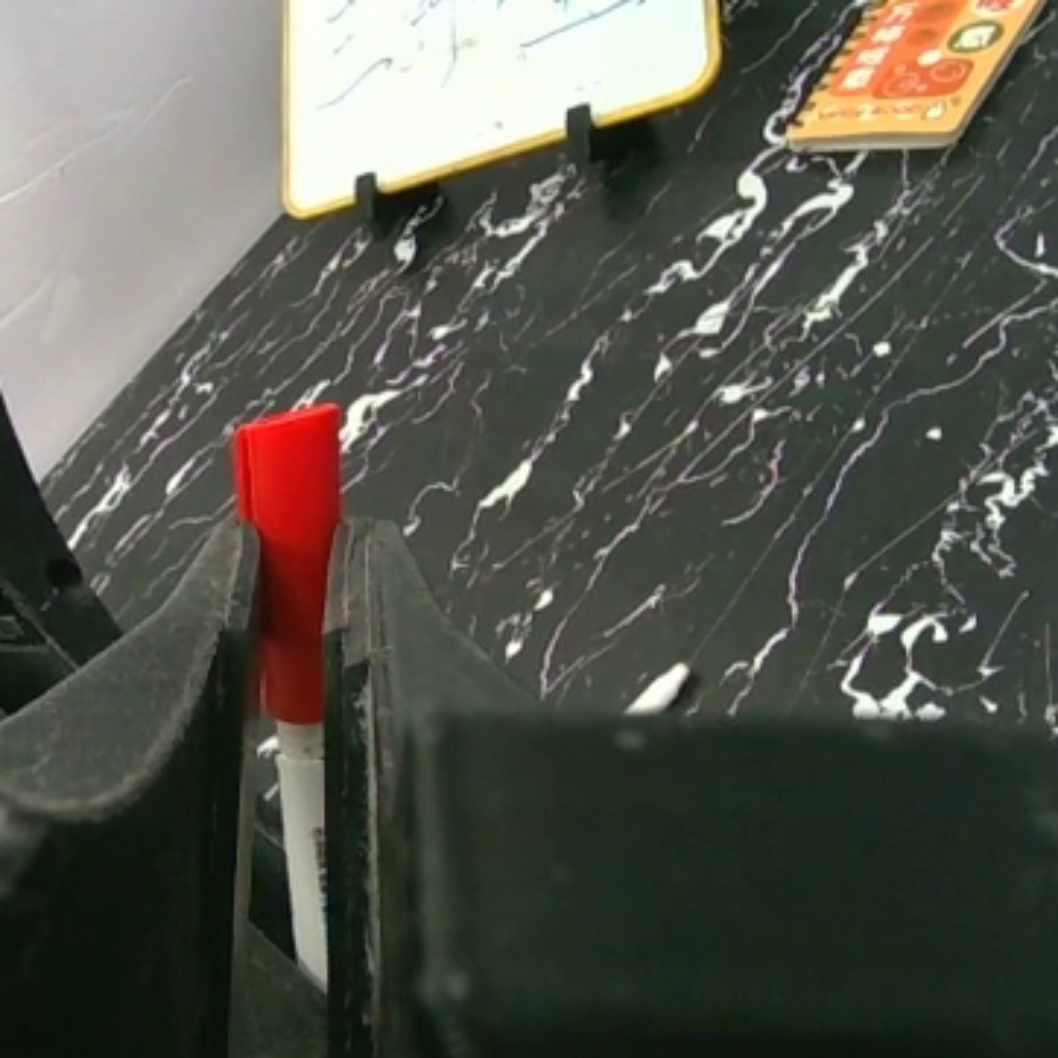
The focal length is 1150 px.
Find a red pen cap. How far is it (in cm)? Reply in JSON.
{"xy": [287, 457], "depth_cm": 14.2}
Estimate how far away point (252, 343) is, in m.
0.72
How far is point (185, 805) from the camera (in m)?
0.07
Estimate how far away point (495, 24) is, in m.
0.65
